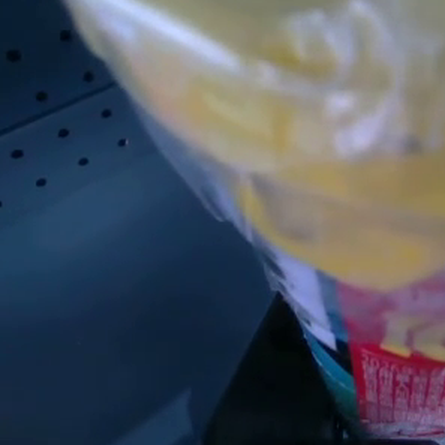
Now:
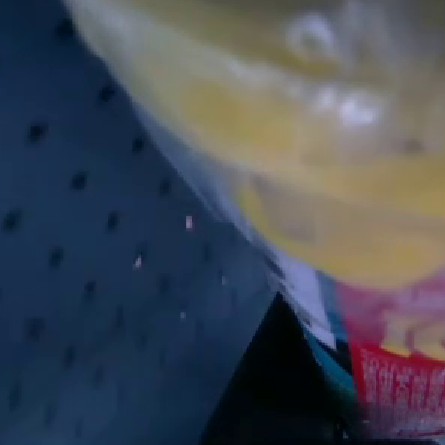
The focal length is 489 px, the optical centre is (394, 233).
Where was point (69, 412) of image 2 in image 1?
[80, 137]
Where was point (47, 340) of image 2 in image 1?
[76, 48]
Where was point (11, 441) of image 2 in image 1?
[33, 140]
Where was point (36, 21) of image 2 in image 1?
out of view
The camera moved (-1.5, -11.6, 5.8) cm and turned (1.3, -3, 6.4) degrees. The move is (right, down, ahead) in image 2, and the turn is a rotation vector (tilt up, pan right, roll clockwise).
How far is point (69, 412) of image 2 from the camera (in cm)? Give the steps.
In image 1: (80, 137)
Lens distortion: too large to triangulate
Depth ≈ 23.2 cm
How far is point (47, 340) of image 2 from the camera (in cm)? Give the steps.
In image 1: (76, 48)
Lens distortion: too large to triangulate
Depth ≈ 20.0 cm
